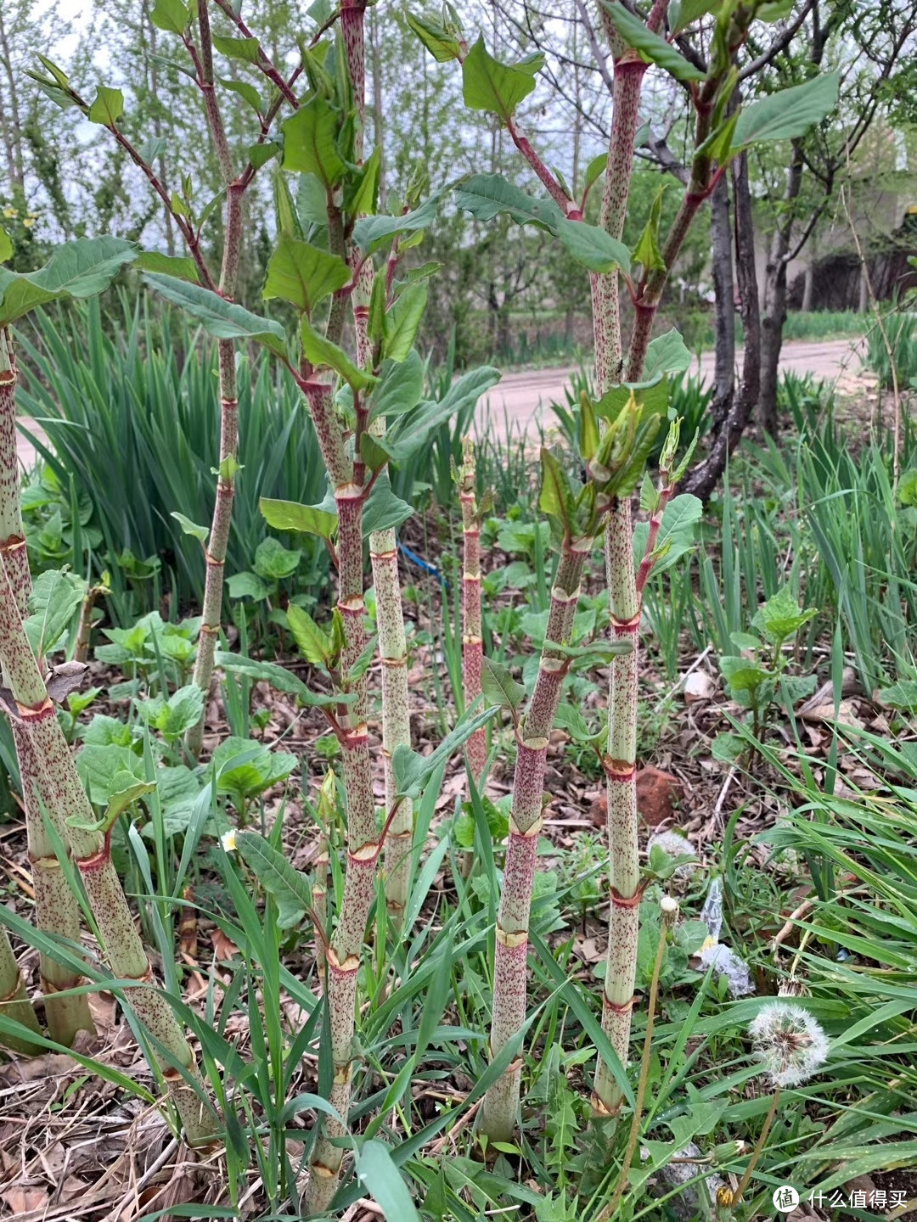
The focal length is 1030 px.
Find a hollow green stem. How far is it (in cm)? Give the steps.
Position in the image: (525, 842)
Edges: (491, 1135), (564, 544)
Span in the image = √((564 − 491)² + (1135 − 544)²) = 595 px
True span ≈ 33.2 cm
Depth = focal length × true span / span in the image = 1030 × 33.2 / 595 = 57.5 cm
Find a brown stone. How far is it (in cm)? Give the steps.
Position in the image: (647, 798)
Edges: (589, 816), (680, 786)
Span in the image = √((680 − 589)² + (816 − 786)²) = 96 px
True span ≈ 8.9 cm
Depth = focal length × true span / span in the image = 1030 × 8.9 / 96 = 95.5 cm
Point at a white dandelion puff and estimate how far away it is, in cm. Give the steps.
Position in the image: (788, 1043)
Edges: (769, 1002), (806, 1080)
Span in the image = √((806 − 769)² + (1080 − 1002)²) = 86 px
True span ≈ 4.9 cm
Depth = focal length × true span / span in the image = 1030 × 4.9 / 86 = 58.7 cm
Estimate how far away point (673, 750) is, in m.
1.076
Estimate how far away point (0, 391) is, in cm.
56.8
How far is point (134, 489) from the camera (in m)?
1.259
